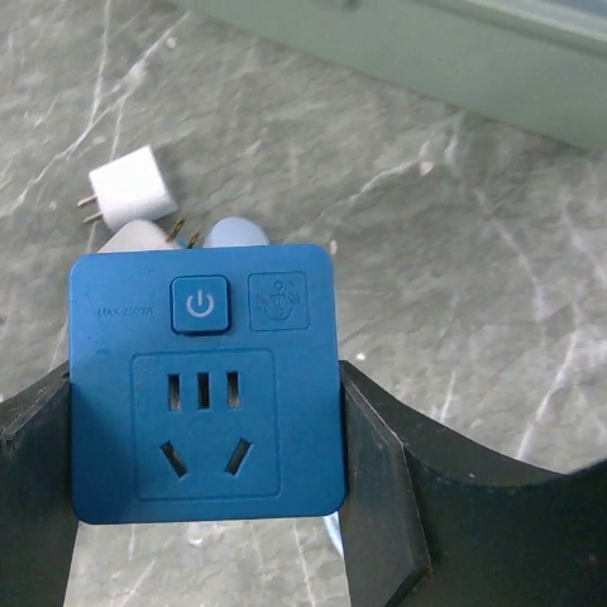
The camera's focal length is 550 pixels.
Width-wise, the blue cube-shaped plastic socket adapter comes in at 5.6 centimeters.
